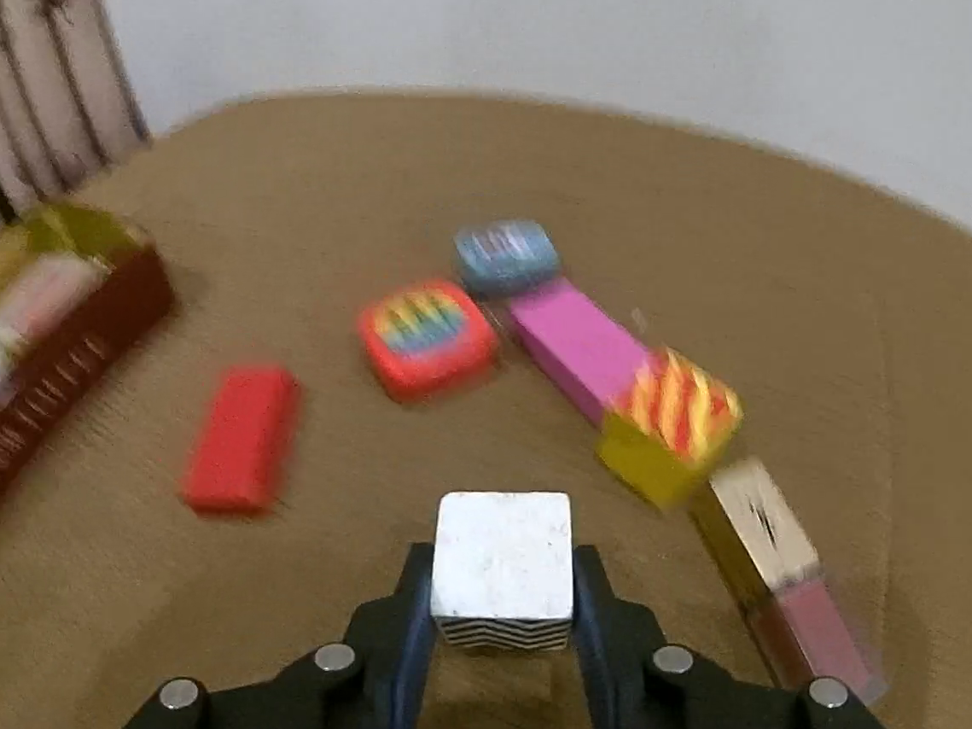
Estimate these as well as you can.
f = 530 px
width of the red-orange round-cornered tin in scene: 4.7 centimetres.
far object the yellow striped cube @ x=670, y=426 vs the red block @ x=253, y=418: The red block.
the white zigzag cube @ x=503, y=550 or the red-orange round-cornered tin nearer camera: The white zigzag cube.
